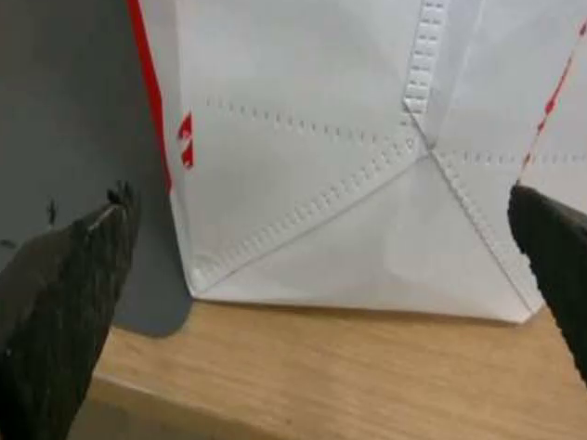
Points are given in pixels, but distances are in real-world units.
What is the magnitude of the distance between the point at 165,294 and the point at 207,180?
7.2 cm

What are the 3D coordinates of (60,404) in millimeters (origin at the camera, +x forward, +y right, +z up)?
(85, -43, -26)

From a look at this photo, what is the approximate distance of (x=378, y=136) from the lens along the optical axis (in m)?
0.18

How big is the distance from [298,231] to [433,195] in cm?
6.3

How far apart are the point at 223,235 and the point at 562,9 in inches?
6.25

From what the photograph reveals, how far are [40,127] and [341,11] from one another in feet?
0.82

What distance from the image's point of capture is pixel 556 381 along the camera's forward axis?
0.25 meters

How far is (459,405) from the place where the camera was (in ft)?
0.77

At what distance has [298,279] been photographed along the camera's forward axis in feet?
0.76

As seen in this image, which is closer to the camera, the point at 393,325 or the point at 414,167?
the point at 414,167

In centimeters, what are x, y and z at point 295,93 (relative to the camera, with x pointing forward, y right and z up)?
(18.0, 0.1, 3.8)

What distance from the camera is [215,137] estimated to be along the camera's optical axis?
0.645 feet

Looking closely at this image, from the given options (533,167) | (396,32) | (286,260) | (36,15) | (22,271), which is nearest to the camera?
(22,271)

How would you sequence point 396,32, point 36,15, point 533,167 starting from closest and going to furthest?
point 396,32
point 533,167
point 36,15

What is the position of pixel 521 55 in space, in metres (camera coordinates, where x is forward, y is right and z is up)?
(0.166, 0.085, 0.046)

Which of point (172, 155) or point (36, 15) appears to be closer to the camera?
point (172, 155)

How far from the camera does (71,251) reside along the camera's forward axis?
0.09 meters

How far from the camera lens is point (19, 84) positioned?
13.26 inches

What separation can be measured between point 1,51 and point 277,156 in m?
0.28

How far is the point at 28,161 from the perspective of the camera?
0.986 feet

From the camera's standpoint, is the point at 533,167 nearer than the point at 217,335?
Yes

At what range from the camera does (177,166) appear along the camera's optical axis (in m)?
0.22

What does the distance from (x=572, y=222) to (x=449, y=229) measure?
0.356ft
